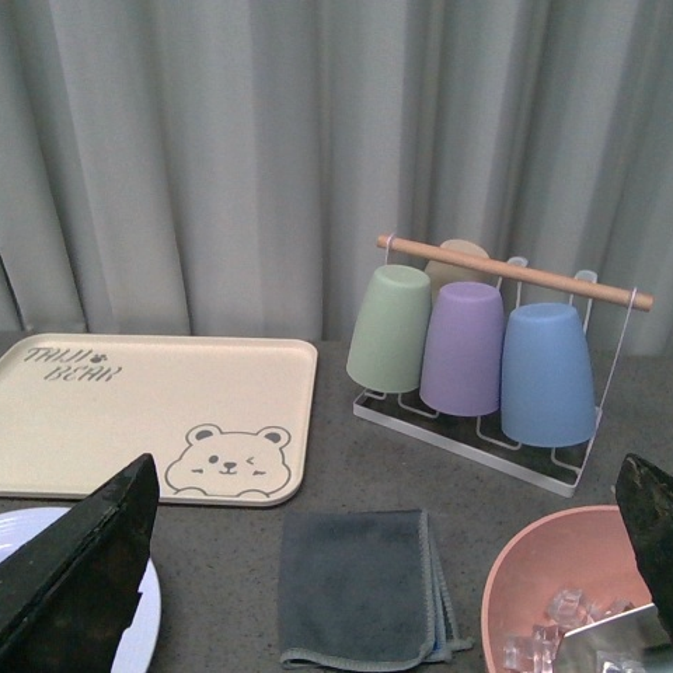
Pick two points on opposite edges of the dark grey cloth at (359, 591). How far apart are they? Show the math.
Real size: about 12.3 cm
Edges: (279, 592), (446, 590)
Size in the image = sqrt((446 - 279)^2 + (592 - 590)^2) = 167 px
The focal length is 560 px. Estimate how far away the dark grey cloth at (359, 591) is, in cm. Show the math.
Depth = focal length * real size / size in the image = 560 * 12.3 / 167 = 41.2 cm
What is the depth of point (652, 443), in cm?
56.4
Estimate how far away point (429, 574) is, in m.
0.416
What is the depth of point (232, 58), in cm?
56.4
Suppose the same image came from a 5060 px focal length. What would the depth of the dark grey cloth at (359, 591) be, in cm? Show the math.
Depth = focal length * real size / size in the image = 5060 * 12.3 / 167 = 372.7 cm
